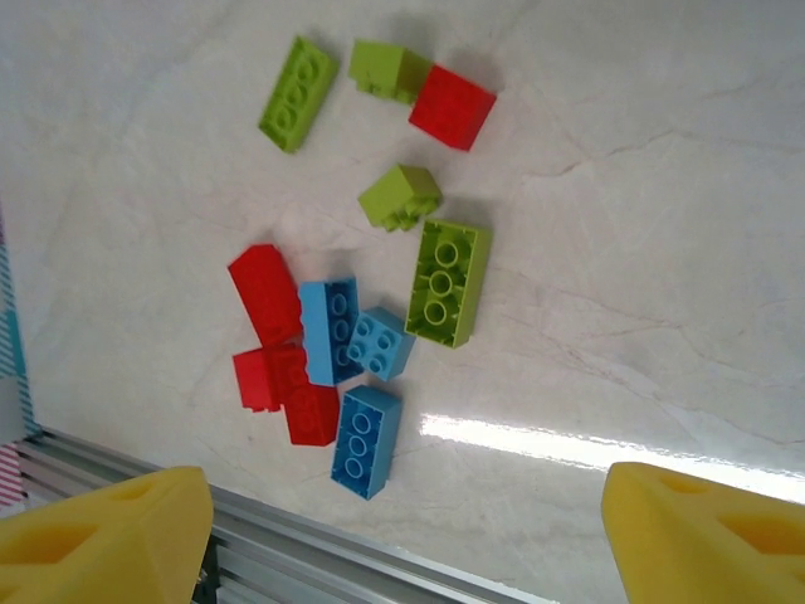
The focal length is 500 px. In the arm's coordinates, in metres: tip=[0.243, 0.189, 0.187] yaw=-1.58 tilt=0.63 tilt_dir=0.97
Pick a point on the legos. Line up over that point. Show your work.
Legos: pixel (330, 329)
Where the gripper would land: (589, 334)
Error right in the picture ~ -0.141 m
Error up in the picture ~ -0.003 m
Picture right, in the arm's axes = (cos(yaw), sin(yaw)) = (cos(-1.58), sin(-1.58)) = (-0.009, -1.000)
Picture up, in the arm's axes = (-sin(yaw), cos(yaw)) = (1.000, -0.009)
Move = error right * picture right + error up * picture up = -0.141 * (-0.009, -1.000) + (-0.003) * (1.000, -0.009) = (-0.002, 0.141) m
Goal = tip + move = (0.243, 0.189) + (-0.002, 0.141) = (0.241, 0.330) m
Length of the move = sqrt((-0.002)**2 + 0.141**2) = 0.141 m
Lined up before the move (within 0.02 m)? 0.141 >= 0.02, so no
